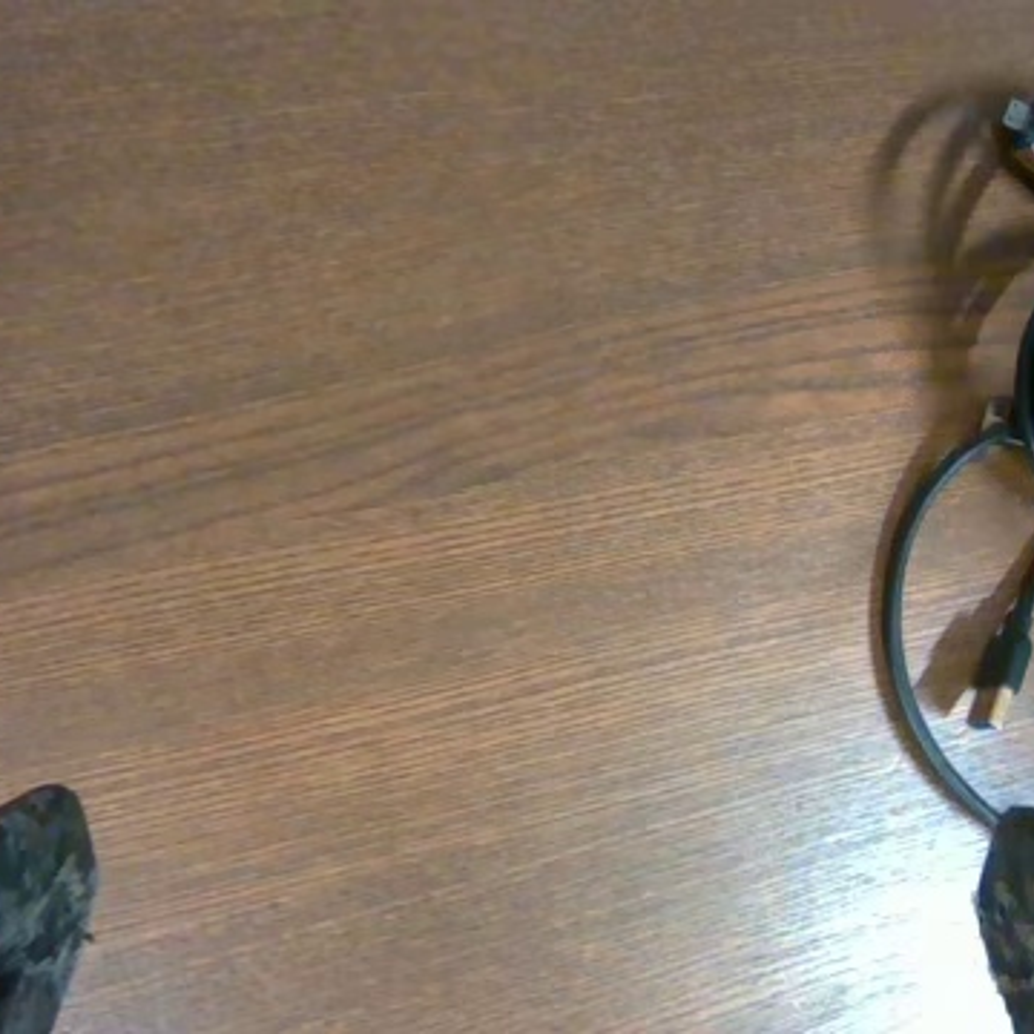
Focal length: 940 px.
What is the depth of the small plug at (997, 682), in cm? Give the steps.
Physical size ≈ 3.6 cm
Opposite edges: (983, 726), (1019, 617)
Size in the image = sqrt((1019 - 983)^2 + (726 - 617)^2) = 115 px
Distance from the camera = focal length * physical size / size in the image = 940 * 3.6 / 115 = 29.4 cm
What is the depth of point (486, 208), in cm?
27.8
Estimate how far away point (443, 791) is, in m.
0.263
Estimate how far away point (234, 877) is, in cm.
25.1
